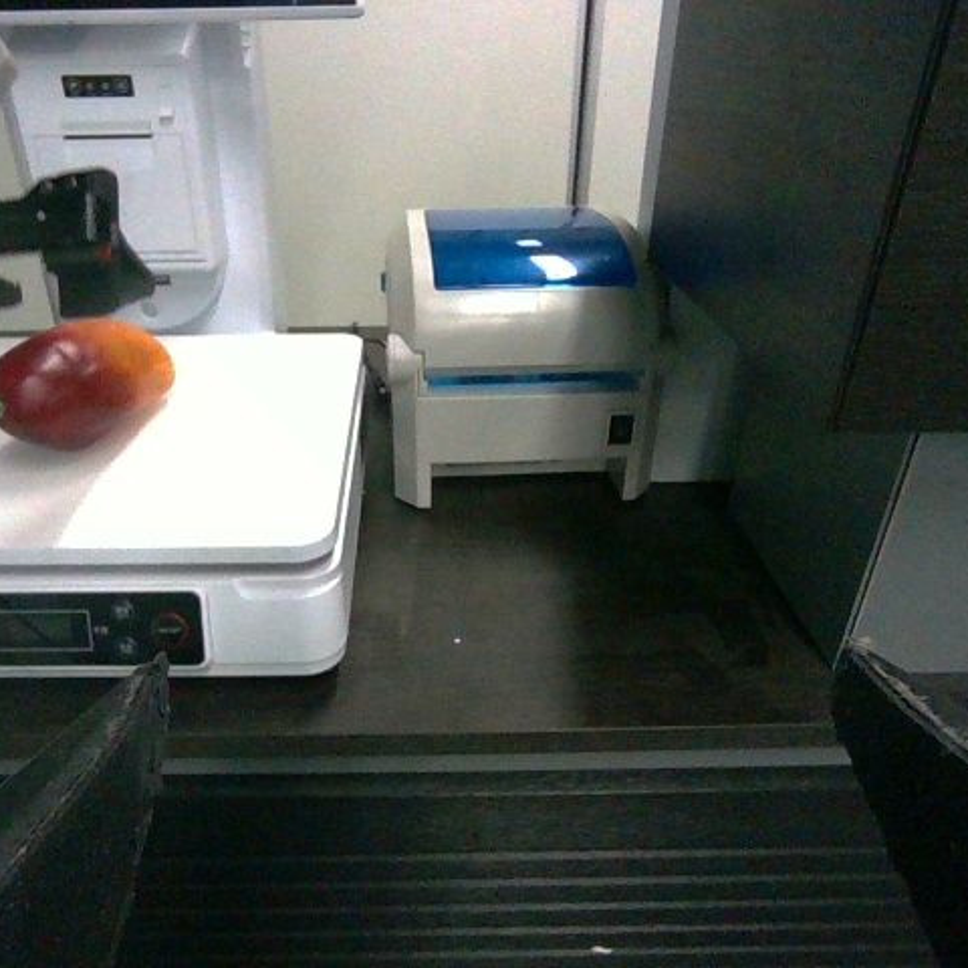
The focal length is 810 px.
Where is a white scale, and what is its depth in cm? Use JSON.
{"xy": [23, 575], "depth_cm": 36.0}
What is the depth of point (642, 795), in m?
0.407
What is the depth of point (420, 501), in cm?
55.2
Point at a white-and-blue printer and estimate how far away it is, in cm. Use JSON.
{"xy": [525, 311], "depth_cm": 48.9}
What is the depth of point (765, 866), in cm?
43.3
